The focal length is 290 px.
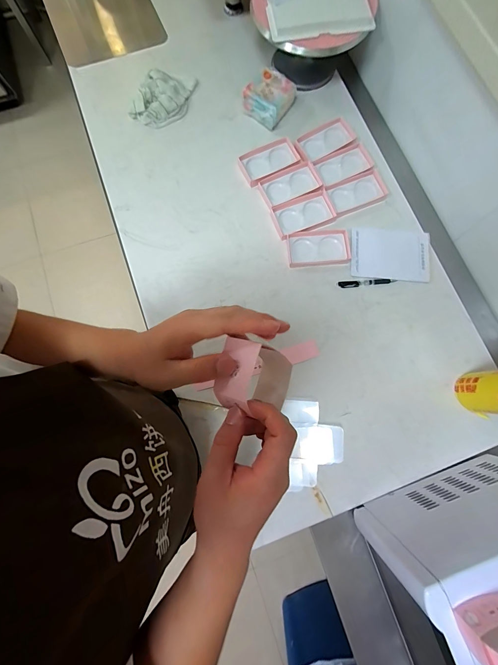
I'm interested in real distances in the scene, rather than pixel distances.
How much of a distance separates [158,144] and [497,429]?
105.5 centimetres

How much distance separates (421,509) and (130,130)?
3.580 ft

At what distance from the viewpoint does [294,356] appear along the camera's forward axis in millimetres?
618

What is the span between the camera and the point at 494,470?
1.773ft

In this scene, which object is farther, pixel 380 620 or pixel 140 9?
pixel 140 9

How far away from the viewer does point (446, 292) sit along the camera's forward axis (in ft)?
2.268

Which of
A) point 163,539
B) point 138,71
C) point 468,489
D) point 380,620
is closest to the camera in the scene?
point 163,539

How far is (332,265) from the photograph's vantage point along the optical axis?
0.693 metres

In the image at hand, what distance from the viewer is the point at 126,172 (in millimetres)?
743

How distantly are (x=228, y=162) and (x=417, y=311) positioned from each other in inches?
24.05

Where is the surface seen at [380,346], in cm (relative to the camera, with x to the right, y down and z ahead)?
(30.7, 3.1, 66.4)

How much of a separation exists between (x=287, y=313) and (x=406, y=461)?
1.295ft

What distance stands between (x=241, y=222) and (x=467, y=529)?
0.719 meters

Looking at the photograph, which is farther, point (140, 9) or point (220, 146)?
point (140, 9)

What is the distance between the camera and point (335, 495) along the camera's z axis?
1.926 ft

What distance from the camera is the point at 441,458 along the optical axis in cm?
60.0

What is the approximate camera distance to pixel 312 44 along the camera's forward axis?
682 millimetres

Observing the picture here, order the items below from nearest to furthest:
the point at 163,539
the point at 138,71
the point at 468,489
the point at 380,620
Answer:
the point at 163,539, the point at 468,489, the point at 380,620, the point at 138,71

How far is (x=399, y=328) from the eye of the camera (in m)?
0.673

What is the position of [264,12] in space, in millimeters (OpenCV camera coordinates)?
(38, -787, 704)

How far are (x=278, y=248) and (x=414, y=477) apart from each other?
1.903ft

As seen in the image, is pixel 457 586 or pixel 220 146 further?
pixel 220 146

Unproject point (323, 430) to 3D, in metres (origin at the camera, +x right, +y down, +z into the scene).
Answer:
(0.156, 0.204, 0.599)
